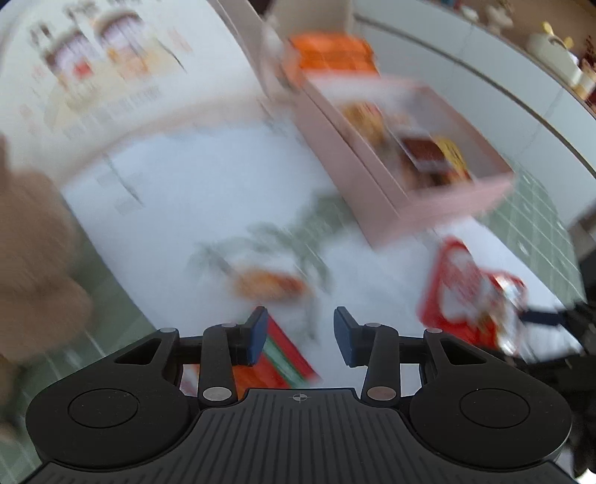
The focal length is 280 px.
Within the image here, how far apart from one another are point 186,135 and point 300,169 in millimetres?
144

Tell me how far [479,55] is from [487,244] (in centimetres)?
95.3

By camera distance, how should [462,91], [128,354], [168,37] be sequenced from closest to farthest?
[128,354] < [168,37] < [462,91]

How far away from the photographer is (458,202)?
0.762ft

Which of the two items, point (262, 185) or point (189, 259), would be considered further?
point (262, 185)

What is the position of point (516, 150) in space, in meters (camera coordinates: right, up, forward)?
(0.907, 0.395, 0.845)

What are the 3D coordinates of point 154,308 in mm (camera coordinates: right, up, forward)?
(-113, -49, 195)

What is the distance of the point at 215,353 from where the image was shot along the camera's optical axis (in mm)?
78

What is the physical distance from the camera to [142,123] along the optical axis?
259 mm

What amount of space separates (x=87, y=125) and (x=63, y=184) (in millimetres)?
71

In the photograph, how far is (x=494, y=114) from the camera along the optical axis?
0.82m

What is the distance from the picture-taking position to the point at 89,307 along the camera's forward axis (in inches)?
6.40

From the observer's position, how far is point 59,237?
12.8 centimetres

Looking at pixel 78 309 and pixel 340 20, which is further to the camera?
pixel 340 20

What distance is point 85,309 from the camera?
0.517 feet

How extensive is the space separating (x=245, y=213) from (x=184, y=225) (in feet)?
0.19

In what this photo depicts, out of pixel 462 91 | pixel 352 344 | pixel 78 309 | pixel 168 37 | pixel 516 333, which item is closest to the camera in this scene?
pixel 352 344

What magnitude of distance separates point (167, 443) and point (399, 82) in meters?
0.42

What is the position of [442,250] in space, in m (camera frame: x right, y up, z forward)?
(0.139, -0.005, 0.243)

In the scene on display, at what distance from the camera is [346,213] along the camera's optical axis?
0.868 feet

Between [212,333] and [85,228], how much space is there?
0.23 metres

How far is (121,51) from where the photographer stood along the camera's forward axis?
21.0 cm

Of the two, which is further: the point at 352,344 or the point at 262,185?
the point at 262,185
